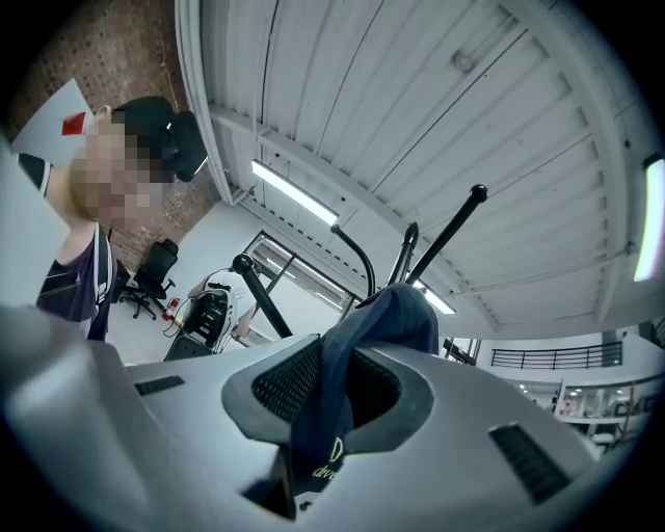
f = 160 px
### how far away is the point at (330, 291) from the camera in this shot
Answer in a sentence.
The depth is 3.54 meters.

### the depth at the point at (378, 245)? Tell me briefly.
Approximately 2.26 meters.

### Tell me if the point at (458, 175) is farther away than the point at (232, 170).
No.

### How far does the point at (355, 124) lie from the point of view of this shot? Answer in a sentence.
It's about 1.05 meters away.

### Is the point at (461, 280) less than 4 meters out from the lens?
Yes.

### The point at (355, 124) to the point at (461, 280), how far? Tell me briefly.
2.22 meters or so.

### Measure the point at (232, 170) to the point at (378, 245), straight line. Tell me briefly.
Just about 2.98 meters.

### What's the camera depth reading for the point at (379, 176)? Answer in a sentence.
It's about 1.37 meters away.

